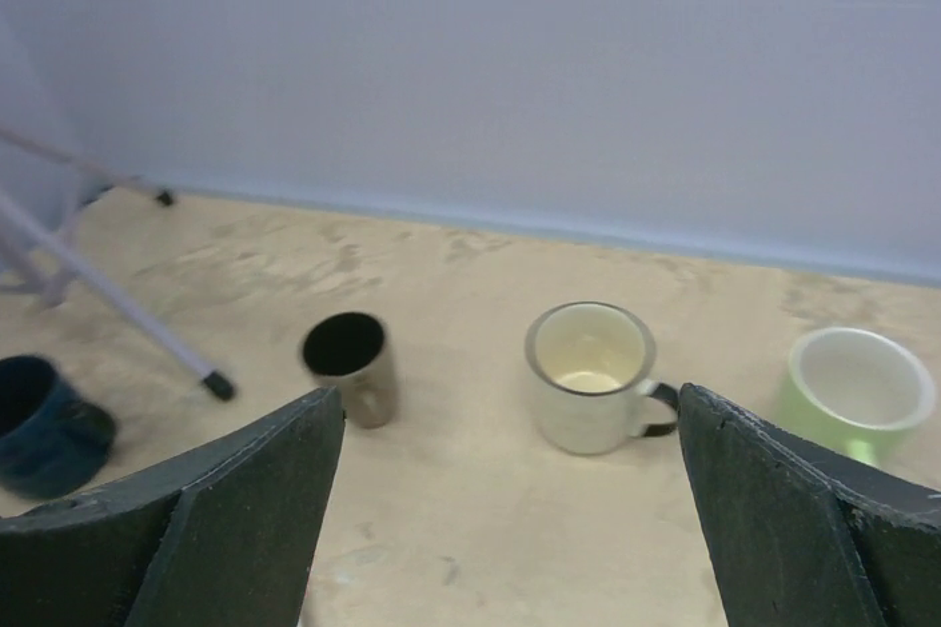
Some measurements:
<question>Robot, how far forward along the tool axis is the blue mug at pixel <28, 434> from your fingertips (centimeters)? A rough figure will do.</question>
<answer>The blue mug at pixel <28, 434>: 15 centimeters.</answer>
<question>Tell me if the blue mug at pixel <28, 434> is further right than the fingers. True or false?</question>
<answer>False.</answer>
